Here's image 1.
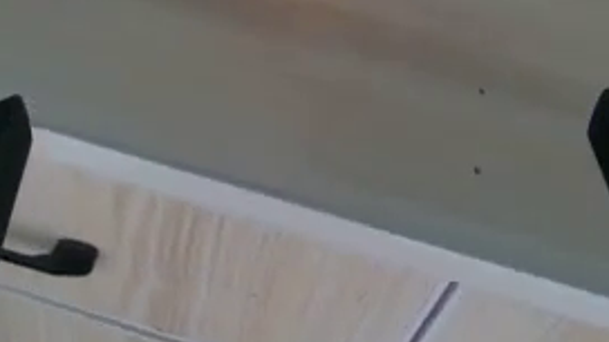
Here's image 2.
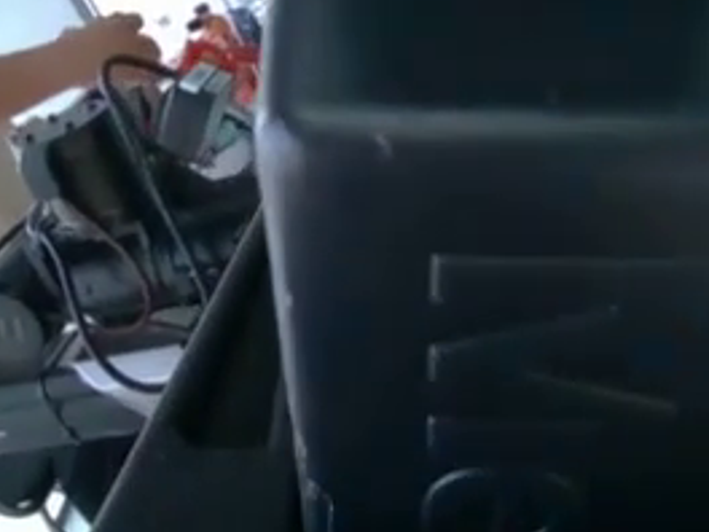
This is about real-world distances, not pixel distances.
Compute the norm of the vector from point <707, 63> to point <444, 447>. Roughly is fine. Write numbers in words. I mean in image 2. Three centimetres.
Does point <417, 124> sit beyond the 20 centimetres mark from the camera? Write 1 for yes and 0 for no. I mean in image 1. 1
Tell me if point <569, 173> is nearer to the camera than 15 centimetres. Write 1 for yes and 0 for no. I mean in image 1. 0
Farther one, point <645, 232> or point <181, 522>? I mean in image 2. Point <181, 522>.
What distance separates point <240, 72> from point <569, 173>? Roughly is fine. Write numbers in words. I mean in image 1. Seventeen centimetres.
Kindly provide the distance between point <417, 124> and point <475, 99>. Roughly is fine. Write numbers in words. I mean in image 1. Four centimetres.
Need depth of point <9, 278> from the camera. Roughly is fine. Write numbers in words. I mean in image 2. Forty-nine centimetres.
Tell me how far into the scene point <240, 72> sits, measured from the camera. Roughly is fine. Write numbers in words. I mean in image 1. Thirty-six centimetres.
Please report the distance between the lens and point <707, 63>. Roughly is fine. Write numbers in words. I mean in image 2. Five centimetres.
